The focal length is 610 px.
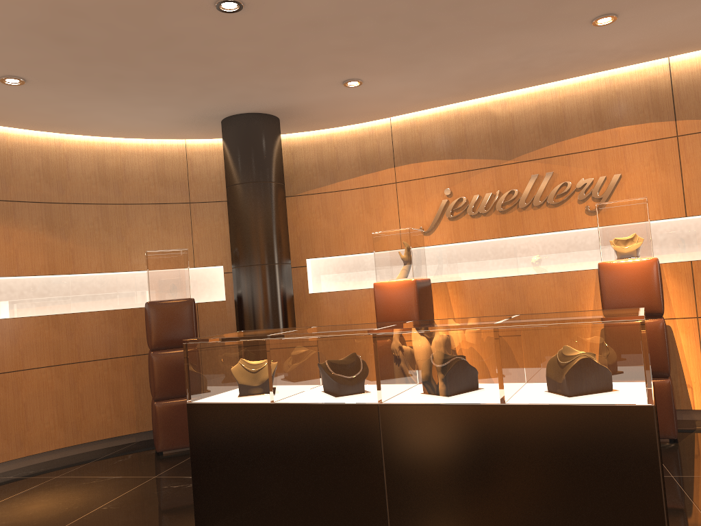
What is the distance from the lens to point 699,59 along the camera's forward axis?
18.0 ft

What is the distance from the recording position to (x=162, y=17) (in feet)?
13.0

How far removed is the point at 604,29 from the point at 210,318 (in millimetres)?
4871

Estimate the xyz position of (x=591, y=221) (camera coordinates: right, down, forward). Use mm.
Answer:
(2336, -402, 5893)

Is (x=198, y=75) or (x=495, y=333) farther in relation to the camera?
(x=198, y=75)

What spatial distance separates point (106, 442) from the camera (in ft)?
21.1

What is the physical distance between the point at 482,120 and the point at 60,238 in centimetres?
456

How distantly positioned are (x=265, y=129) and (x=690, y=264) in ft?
13.9

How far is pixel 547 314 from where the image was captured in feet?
10.3

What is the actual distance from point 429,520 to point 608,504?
83cm

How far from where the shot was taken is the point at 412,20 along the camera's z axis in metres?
4.31

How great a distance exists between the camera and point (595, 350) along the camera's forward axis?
2.63 meters

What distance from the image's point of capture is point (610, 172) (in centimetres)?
582

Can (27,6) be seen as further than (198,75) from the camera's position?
No

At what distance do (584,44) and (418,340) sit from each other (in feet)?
11.2

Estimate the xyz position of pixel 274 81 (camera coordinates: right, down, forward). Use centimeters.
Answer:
(-67, -158, 529)

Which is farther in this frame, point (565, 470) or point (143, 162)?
point (143, 162)

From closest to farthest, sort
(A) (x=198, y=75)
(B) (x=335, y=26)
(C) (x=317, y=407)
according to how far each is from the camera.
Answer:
1. (C) (x=317, y=407)
2. (B) (x=335, y=26)
3. (A) (x=198, y=75)

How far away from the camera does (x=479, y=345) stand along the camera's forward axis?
285cm

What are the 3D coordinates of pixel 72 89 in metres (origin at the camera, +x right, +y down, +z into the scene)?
(-2.33, -1.45, 5.09)

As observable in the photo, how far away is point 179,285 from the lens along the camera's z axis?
20.0ft

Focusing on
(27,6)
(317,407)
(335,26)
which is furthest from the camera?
(335,26)

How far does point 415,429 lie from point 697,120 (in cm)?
434
